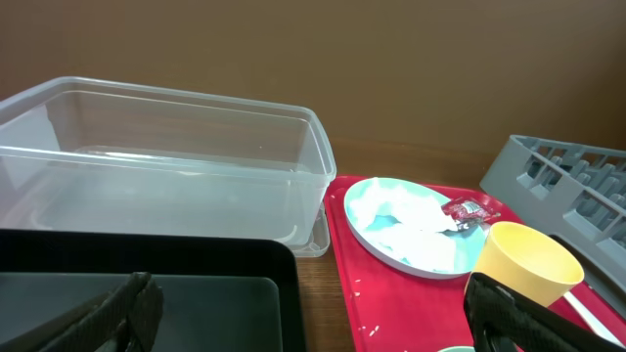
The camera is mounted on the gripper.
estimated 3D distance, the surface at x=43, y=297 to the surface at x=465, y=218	44.5 centimeters
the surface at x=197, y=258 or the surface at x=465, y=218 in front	The surface at x=197, y=258
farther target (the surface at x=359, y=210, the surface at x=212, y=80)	The surface at x=212, y=80
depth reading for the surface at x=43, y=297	25.0 centimeters
